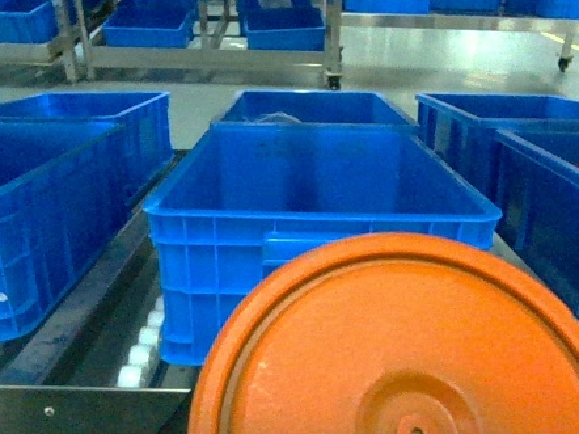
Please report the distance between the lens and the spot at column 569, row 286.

It's about 647 millimeters away.

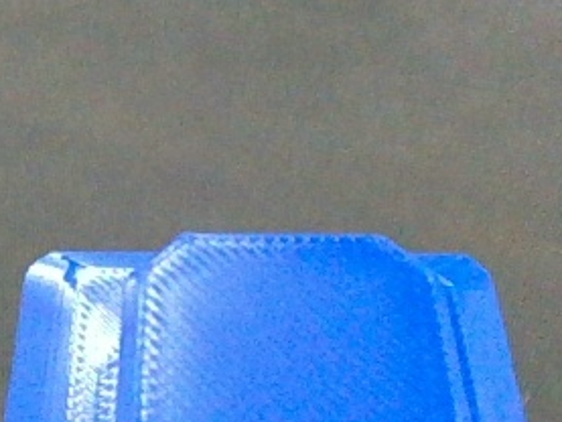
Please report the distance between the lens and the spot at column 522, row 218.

It's about 322 millimeters away.

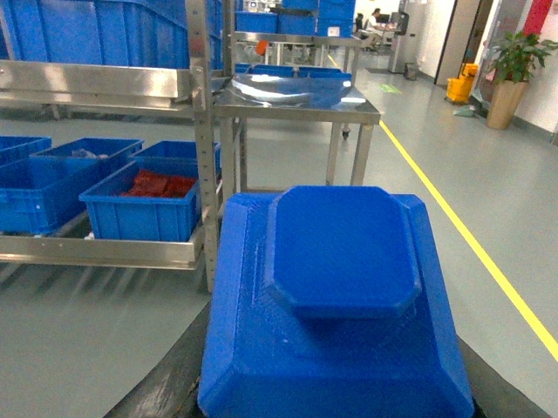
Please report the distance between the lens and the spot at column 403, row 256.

It's about 61 millimeters away.

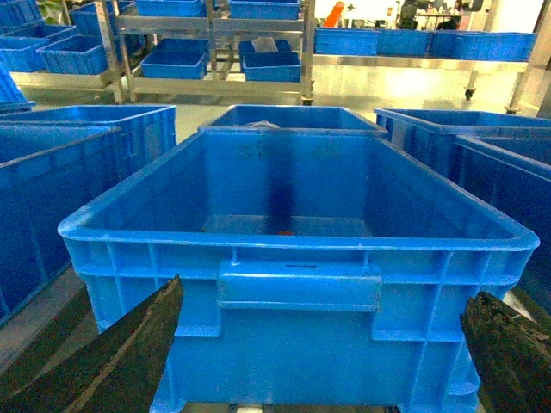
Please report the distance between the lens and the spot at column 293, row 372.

It's about 265 millimeters away.

